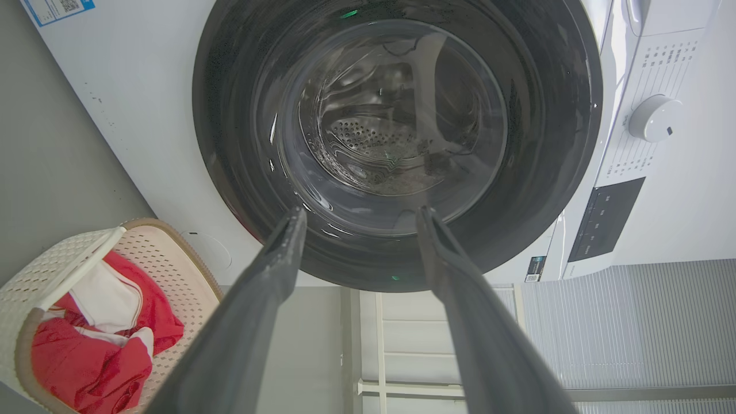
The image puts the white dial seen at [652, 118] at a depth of 35 cm.
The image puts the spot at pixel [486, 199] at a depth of 41 cm.
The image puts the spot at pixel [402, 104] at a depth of 42 cm.
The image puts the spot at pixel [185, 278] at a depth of 50 cm.
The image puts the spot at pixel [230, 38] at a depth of 32 cm.
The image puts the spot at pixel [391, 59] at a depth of 38 cm.
